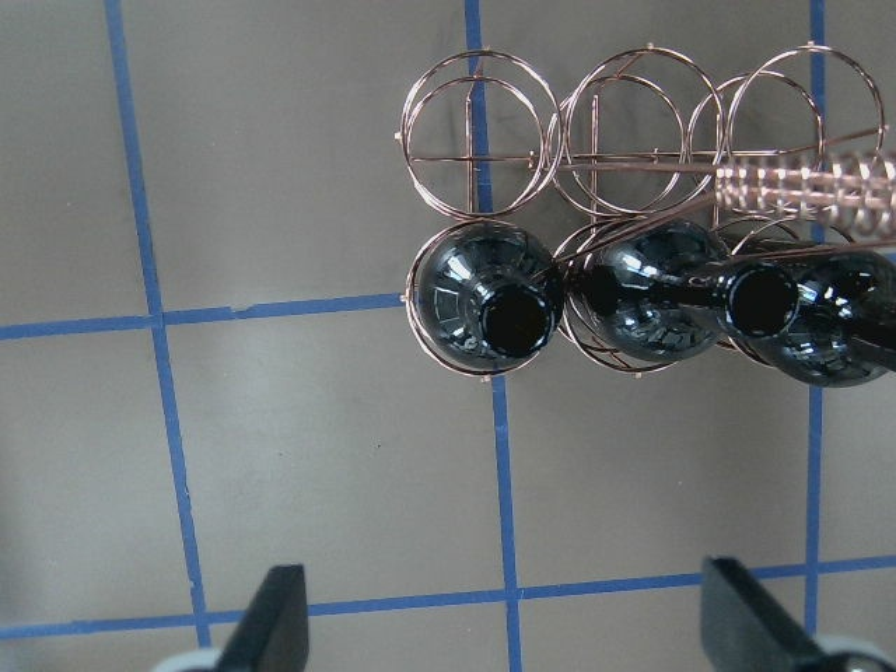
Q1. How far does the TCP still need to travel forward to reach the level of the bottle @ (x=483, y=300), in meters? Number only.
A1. 0.067

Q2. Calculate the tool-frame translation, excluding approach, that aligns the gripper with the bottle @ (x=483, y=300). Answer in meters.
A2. 0.001 left / 0.065 up

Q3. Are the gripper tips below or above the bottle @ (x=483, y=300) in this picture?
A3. below

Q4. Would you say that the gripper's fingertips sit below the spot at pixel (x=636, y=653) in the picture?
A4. no

